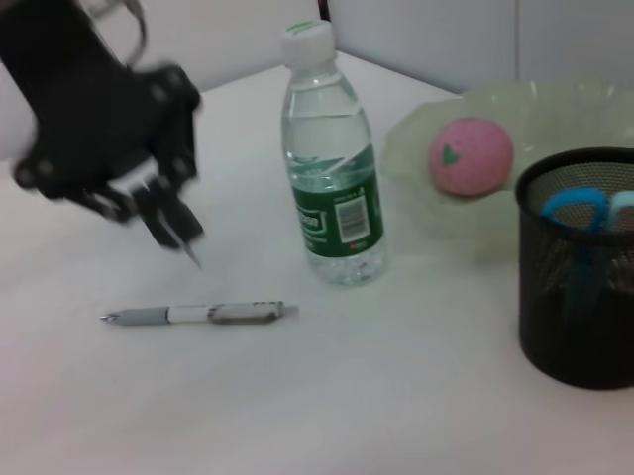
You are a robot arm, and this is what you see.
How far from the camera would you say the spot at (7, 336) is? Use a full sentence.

The camera is separated from the spot at (7, 336) by 462 millimetres.

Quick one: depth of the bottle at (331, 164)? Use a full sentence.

From where the picture was taken, the bottle at (331, 164) is about 378 millimetres away.

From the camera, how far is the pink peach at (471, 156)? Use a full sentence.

From where the picture was taken, the pink peach at (471, 156) is about 473 millimetres away.

